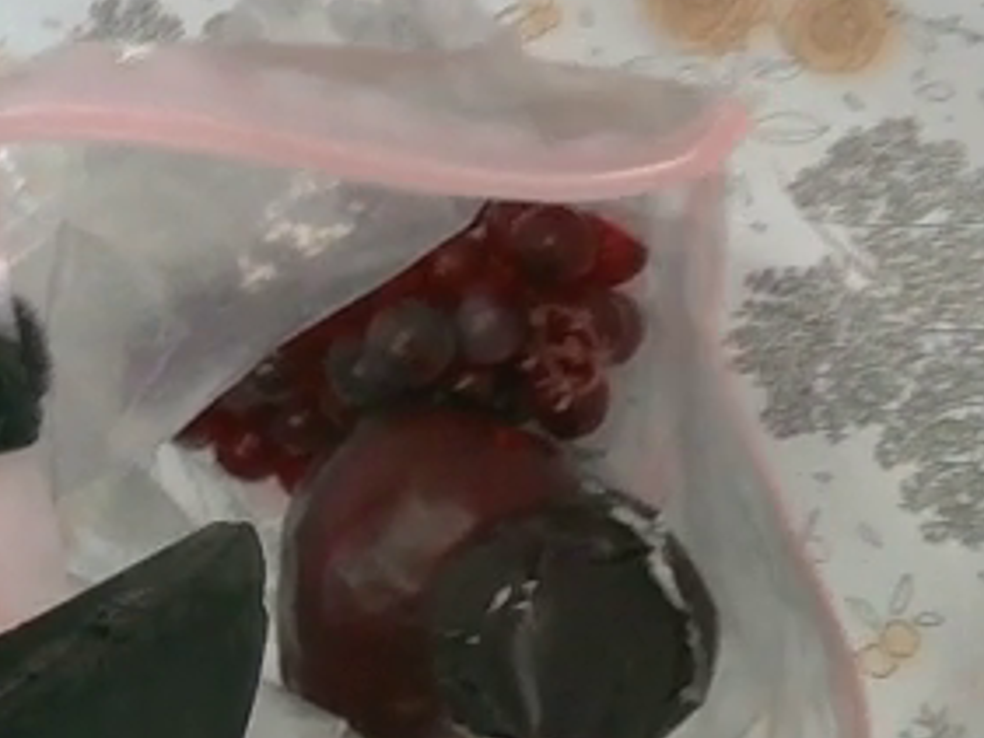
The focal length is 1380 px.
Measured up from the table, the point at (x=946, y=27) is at 0 mm.
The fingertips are 217 mm off the table.
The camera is 357 mm above the table.
